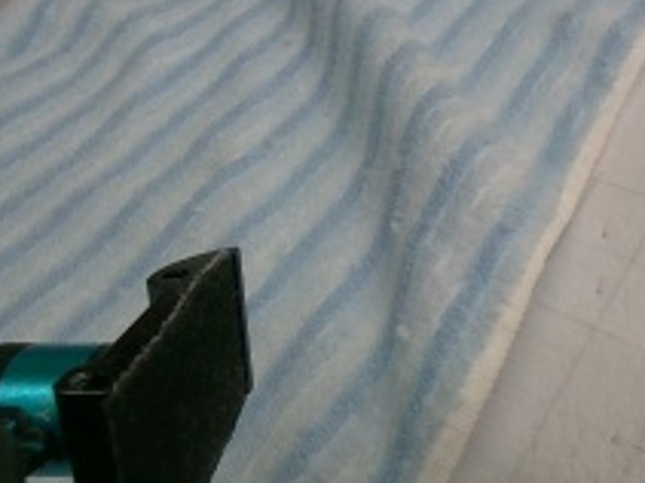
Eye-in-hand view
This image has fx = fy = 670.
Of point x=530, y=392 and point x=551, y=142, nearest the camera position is point x=530, y=392.
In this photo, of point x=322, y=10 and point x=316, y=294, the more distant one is point x=322, y=10.
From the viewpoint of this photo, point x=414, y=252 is eighteen centimetres away.
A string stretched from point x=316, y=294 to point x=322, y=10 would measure fourteen centimetres.
